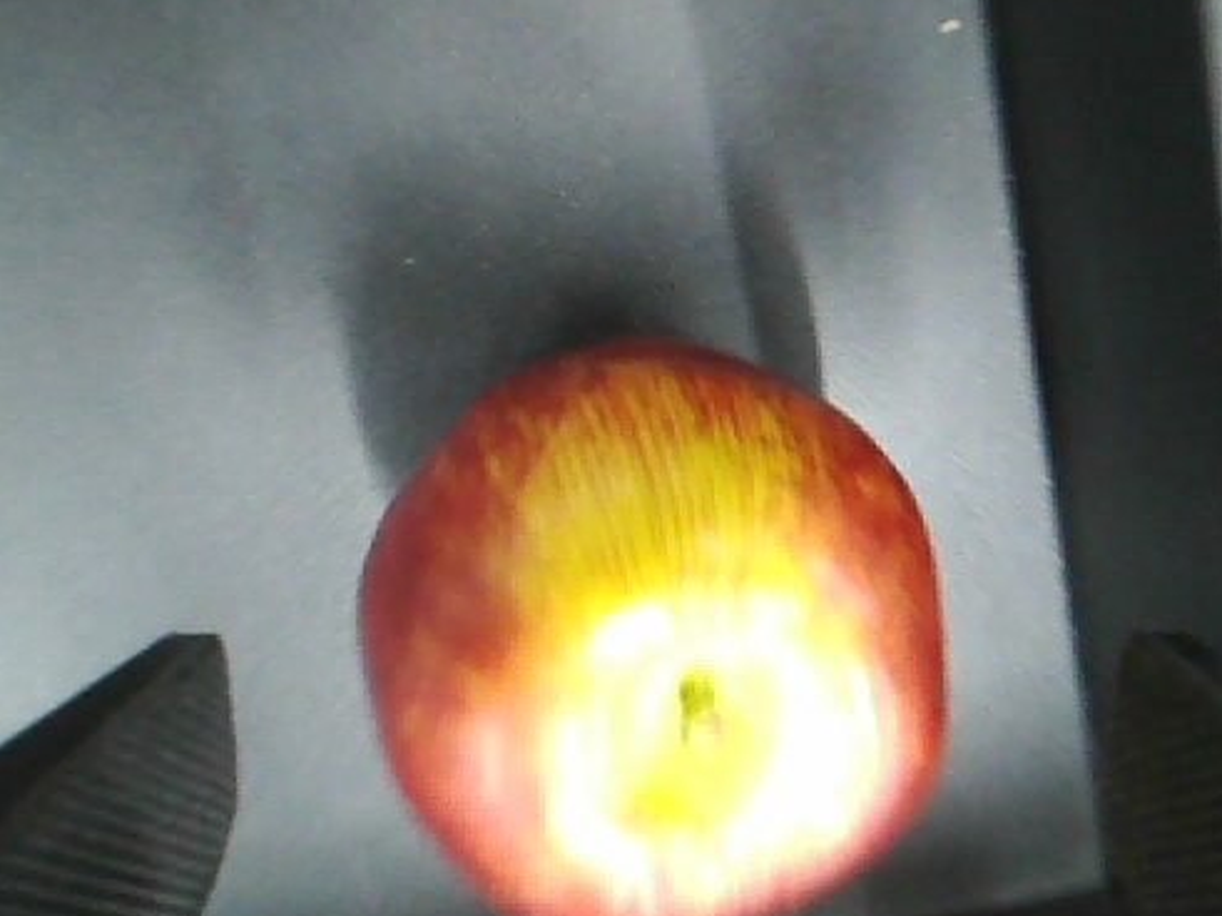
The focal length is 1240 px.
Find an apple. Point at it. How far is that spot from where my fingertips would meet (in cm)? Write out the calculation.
Where the fingertips would meet: at (682, 732), depth ≈ 12.0 cm
Apple: at (650, 593), depth ≈ 13.8 cm
Ahead = object depth - fingertip depth = 13.8 - 12.0 = 1.8 cm
Right of the fingertips ≈ -0.3 cm
Down from the fingertips ≈ -1.1 cm
Total distance = √(ahead² + right² + down²) = √(1.8² + (-0.3)² + (-1.1)²) = 2.1 cm
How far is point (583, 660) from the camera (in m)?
0.139
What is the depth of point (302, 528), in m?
0.204
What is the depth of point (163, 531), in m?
0.202
